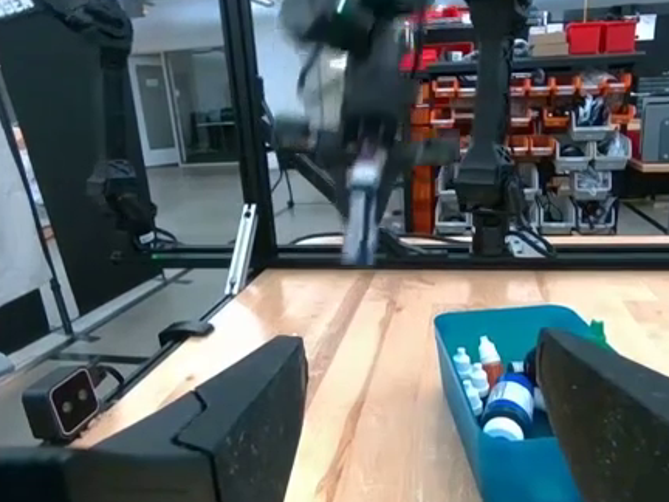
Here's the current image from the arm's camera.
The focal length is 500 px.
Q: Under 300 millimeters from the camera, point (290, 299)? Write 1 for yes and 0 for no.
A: 0
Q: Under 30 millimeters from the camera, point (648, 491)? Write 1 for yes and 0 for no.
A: 0
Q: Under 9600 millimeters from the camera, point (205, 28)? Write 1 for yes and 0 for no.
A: 1
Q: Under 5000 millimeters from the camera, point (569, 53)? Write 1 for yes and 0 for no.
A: 1
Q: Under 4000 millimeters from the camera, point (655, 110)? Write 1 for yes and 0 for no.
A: 1
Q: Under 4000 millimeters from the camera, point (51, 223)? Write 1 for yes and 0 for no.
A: 1
